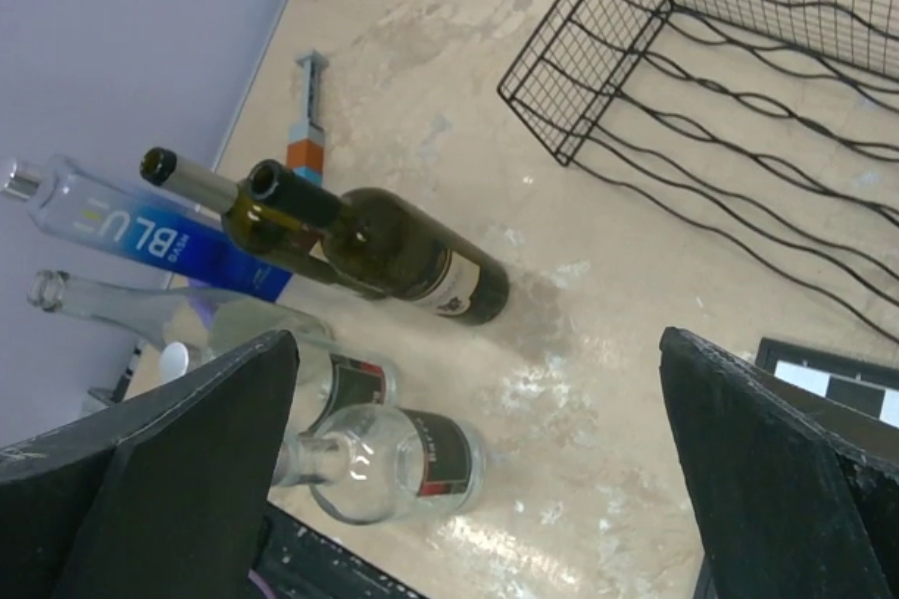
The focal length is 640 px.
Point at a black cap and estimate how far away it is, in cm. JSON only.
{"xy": [278, 190], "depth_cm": 39.8}
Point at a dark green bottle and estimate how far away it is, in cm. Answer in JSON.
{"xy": [387, 246], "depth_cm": 46.8}
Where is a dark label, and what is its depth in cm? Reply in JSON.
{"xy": [448, 455], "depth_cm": 52.6}
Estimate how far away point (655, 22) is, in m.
0.639
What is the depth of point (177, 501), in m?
0.088
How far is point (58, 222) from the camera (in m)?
0.545
